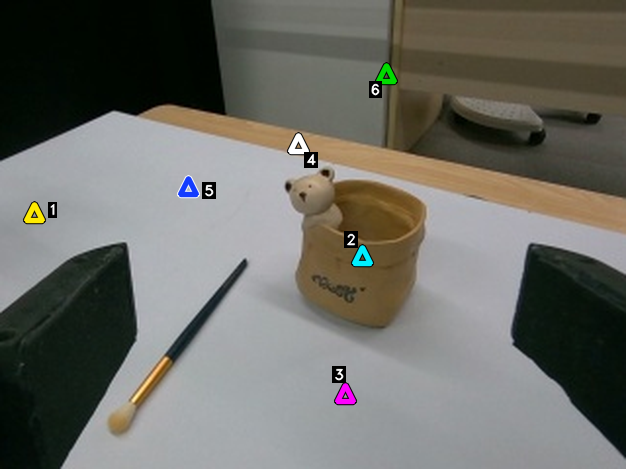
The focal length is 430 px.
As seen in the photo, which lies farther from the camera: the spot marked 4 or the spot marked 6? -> spot marked 6
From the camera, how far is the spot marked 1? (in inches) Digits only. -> 17
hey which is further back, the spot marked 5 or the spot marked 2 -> spot marked 5
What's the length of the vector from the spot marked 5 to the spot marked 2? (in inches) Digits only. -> 11
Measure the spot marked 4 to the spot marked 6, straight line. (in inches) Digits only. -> 41
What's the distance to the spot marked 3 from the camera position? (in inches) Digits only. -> 10
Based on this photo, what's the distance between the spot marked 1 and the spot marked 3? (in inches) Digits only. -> 15
